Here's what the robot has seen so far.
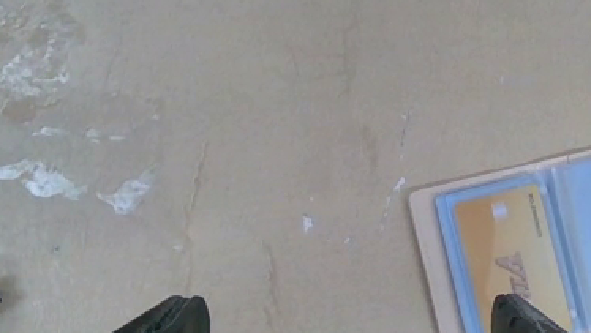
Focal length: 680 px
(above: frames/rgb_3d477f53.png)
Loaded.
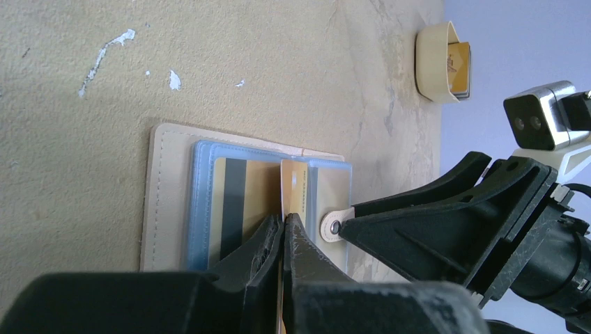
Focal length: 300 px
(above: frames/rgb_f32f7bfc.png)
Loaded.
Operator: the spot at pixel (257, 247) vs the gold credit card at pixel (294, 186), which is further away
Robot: gold credit card at pixel (294, 186)
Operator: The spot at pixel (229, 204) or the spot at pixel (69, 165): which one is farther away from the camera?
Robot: spot at pixel (229, 204)
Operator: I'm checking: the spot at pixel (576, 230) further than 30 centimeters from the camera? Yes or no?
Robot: no
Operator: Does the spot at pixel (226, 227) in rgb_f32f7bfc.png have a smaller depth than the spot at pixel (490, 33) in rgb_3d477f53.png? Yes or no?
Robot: yes
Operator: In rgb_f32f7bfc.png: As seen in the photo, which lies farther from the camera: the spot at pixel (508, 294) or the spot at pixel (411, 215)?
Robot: spot at pixel (508, 294)
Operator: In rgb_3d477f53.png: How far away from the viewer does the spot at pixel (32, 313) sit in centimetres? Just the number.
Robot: 32.1
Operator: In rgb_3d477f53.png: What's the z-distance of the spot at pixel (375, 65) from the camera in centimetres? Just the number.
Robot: 36.5
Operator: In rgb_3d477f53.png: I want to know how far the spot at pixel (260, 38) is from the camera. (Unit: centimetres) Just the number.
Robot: 35.6
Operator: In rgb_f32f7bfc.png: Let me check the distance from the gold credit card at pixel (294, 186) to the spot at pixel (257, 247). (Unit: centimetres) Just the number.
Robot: 8.3
